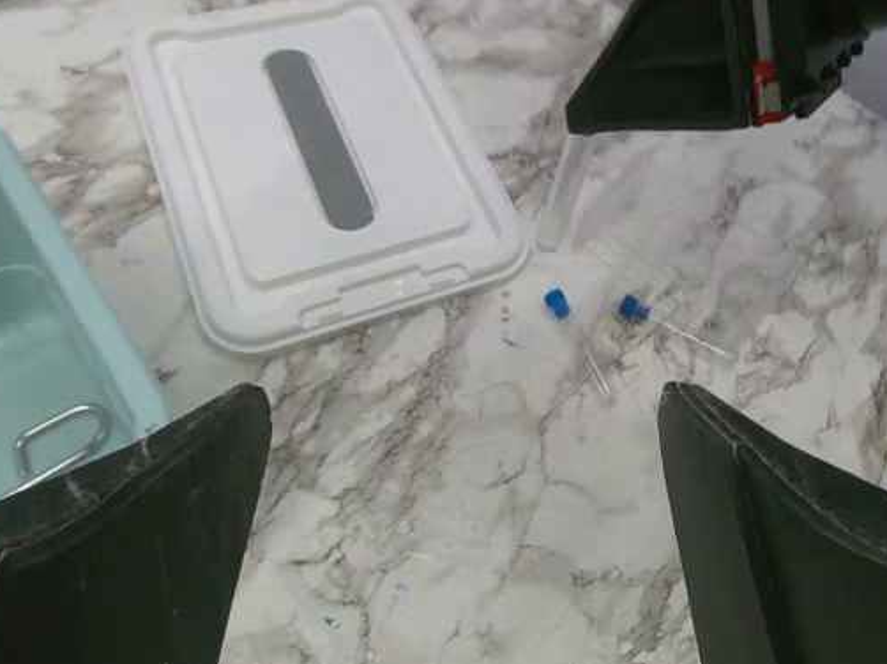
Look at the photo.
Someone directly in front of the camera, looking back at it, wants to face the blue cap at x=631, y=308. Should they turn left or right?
left

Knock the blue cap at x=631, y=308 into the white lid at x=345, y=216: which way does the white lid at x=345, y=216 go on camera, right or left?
left

